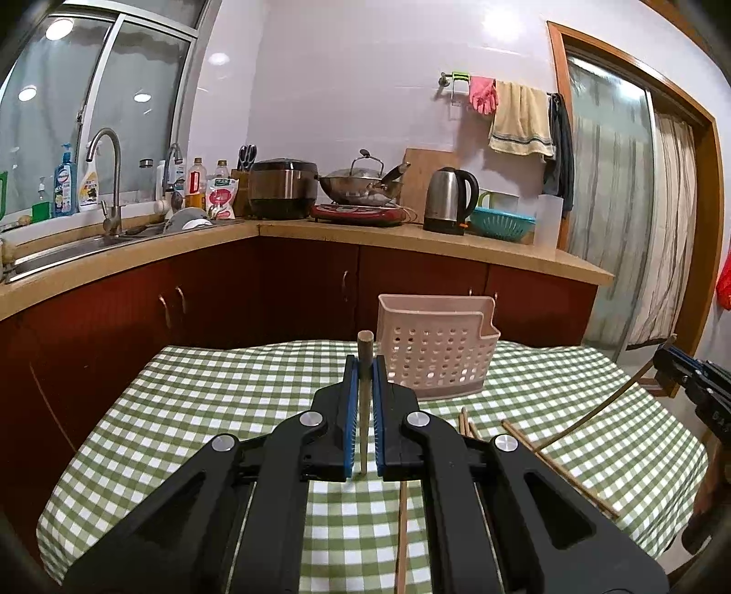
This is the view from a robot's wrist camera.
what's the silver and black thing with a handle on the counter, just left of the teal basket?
an electric kettle

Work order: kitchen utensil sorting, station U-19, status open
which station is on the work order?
U-19

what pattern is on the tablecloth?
green and white checks

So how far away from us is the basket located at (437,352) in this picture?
37.4 centimetres, roughly.

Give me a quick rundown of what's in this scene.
It's a kitchen with dark reddish-brown cabinets, a tan countertop holding cookware and bottles, and a sink under a window. In front is a table with a checkered cloth, a pink plastic basket and several chopsticks. A black gripper is holding one stick upright, and part of another gripper shows at the right edge.

